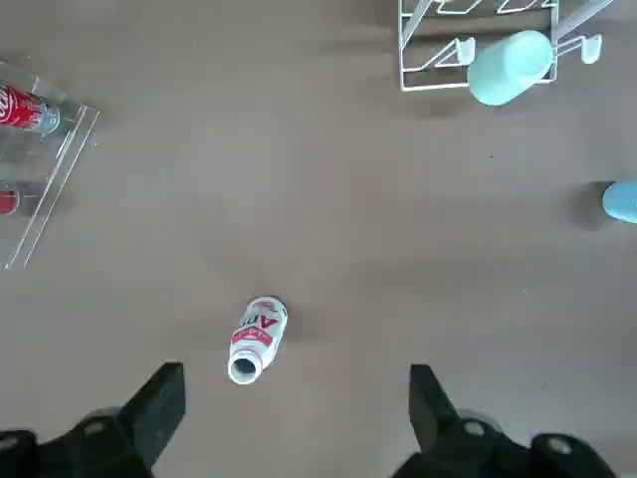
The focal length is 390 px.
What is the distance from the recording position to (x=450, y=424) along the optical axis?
10.2 cm

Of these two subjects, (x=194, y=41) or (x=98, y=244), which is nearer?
(x=194, y=41)

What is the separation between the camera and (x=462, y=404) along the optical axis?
2.167 ft

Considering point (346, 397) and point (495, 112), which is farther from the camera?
point (346, 397)

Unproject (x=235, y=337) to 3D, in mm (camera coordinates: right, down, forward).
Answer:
(-110, 120, 499)

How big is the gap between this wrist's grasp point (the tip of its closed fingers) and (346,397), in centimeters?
55.0

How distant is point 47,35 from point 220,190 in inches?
13.48

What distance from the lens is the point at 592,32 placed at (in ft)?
1.861

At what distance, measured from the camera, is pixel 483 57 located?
469 millimetres

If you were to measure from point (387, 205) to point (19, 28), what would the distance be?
2.016 ft

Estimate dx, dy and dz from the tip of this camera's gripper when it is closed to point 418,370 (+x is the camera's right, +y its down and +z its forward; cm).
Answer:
(4.4, -0.5, -1.7)

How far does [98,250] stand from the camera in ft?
2.050

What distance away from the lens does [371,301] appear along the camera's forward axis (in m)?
0.634

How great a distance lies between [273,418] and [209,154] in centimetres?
45.6

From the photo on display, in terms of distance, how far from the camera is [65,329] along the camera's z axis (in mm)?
646

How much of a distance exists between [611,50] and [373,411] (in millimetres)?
677

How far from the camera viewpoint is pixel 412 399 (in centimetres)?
13.6

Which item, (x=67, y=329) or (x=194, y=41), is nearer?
(x=194, y=41)

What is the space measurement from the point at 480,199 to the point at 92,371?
0.708 metres

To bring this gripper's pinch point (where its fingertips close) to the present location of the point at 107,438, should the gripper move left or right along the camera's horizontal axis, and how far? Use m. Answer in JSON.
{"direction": "left", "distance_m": 0.043}

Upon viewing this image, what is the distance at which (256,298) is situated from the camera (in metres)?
0.635

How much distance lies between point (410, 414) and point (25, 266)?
71.6 cm

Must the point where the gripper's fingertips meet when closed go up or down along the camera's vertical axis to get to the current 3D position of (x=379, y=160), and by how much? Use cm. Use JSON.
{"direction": "up", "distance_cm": 18.0}

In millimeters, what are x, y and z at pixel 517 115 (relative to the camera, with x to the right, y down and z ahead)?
(301, -198, 587)

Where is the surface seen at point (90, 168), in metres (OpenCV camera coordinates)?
(-0.363, -0.119, 0.605)
